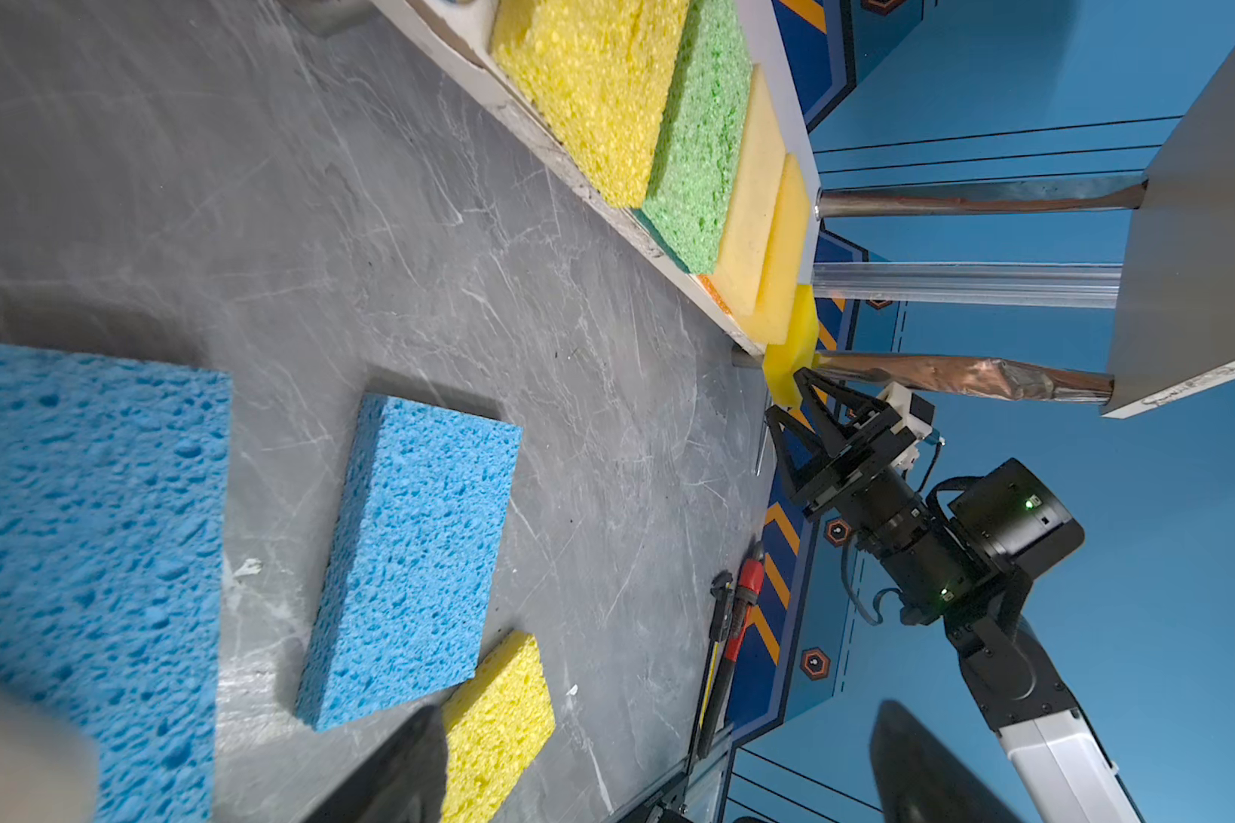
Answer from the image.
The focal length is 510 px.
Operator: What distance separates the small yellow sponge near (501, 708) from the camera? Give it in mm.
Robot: About 278 millimeters.
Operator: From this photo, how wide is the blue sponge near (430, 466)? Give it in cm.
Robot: About 7.4 centimeters.
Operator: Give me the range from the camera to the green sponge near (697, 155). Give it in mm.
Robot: About 234 millimeters.
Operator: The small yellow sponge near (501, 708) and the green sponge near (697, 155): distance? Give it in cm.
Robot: About 28.4 centimeters.
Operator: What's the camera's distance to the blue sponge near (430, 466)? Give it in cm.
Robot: About 21.3 centimeters.
